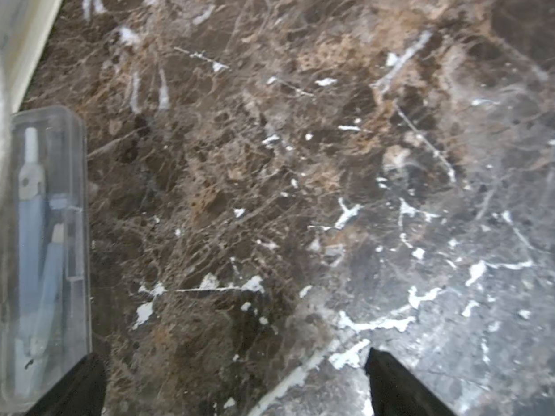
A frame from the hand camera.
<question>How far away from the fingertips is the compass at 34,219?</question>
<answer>about 12.6 centimetres</answer>
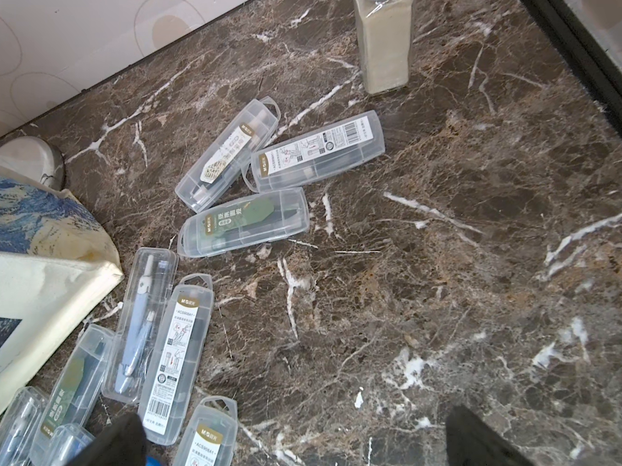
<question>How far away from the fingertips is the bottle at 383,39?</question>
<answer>about 27.4 centimetres</answer>
